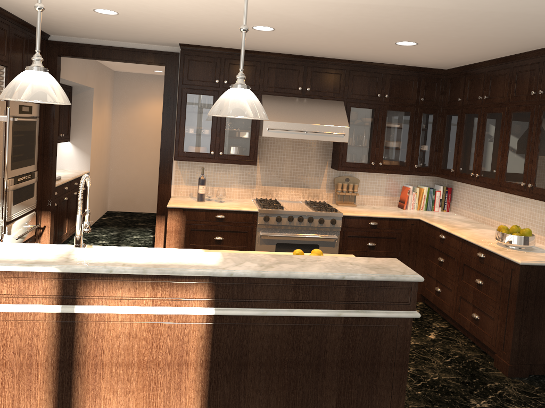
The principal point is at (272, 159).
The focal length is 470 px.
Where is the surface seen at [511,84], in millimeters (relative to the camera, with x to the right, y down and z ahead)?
(2175, -689, 4282)

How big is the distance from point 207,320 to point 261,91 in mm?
3323

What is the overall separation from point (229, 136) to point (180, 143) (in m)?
0.53

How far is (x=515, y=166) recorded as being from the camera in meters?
4.15

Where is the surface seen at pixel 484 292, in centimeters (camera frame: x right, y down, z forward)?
(180, 114, 400)

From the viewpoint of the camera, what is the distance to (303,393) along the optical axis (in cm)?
231

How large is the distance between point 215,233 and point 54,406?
2.82 m

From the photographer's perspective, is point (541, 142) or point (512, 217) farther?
point (512, 217)

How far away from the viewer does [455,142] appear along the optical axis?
517 centimetres

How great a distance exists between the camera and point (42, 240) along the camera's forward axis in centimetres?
524

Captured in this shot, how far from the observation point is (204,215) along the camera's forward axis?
4.87m

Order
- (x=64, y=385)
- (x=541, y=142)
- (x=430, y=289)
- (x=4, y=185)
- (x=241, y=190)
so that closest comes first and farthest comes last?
(x=64, y=385) → (x=541, y=142) → (x=4, y=185) → (x=430, y=289) → (x=241, y=190)

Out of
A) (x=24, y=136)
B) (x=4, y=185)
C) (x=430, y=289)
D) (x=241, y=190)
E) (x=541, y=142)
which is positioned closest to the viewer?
(x=541, y=142)

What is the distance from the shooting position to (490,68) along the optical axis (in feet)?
15.1

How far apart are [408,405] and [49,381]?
2.25m

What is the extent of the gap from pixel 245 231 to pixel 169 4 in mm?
2507

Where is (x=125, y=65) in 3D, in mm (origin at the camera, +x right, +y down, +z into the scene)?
(-2352, -1512, 7537)

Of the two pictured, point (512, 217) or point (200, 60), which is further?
point (200, 60)

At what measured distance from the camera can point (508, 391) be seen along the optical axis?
11.1 ft

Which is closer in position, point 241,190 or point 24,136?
point 24,136

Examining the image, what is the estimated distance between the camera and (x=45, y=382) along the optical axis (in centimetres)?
213

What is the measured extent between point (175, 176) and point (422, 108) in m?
2.97

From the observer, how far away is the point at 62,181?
5863 millimetres
